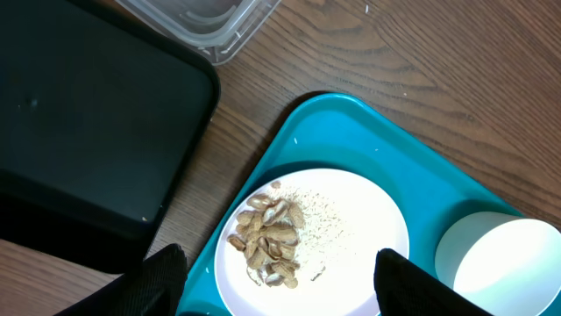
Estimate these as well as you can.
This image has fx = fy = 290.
[request] Is the tray at column 336, row 135 sitting left or right of the white cup at column 497, row 260 in the photo?
[reply] Left.
[request] Tell me whether the white plate at column 339, row 294 is left or right of the white cup at column 497, row 260 in the image.
[reply] Left.
[request] If the robot picked up the tray at column 336, row 135, which way would it have to carry it in the image to reach the white cup at column 497, row 260, down or up?
[reply] Down.
[request] Picture-wise, does getting the tray at column 336, row 135 to the white plate at column 339, row 294 require moving it down or up?
[reply] Down.
